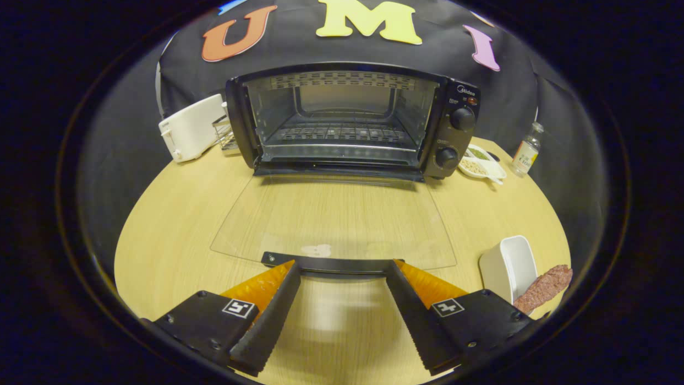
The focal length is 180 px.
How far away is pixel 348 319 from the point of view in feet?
0.399

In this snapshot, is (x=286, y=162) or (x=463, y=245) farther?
(x=286, y=162)

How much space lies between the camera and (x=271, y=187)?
10.76 inches

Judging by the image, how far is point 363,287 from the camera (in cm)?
15.1

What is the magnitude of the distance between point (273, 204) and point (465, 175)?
370 mm

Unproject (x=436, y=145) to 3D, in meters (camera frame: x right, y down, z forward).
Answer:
(0.137, -0.079, 0.225)

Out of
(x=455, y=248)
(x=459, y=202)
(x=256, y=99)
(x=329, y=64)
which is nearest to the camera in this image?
(x=329, y=64)

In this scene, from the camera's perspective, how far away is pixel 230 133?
450mm

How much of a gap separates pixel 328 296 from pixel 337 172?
0.196 meters

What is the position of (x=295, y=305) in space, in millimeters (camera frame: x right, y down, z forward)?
(-46, 125, 132)

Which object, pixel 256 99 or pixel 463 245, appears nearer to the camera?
pixel 463 245

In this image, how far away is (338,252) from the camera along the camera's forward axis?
0.610 feet

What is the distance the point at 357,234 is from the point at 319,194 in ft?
0.305

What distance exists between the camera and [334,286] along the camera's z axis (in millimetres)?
153

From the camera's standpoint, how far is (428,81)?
160 millimetres

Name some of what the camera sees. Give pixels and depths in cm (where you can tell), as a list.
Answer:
- white toaster (191, 128)
- small wire rack (224, 132)
- little glass bottle (526, 151)
- black toaster oven (455, 132): 19.9 cm
- round wooden table (169, 226)
- white rectangular dish (508, 264)

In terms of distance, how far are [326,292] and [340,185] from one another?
182mm

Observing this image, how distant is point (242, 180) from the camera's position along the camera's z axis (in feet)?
0.938
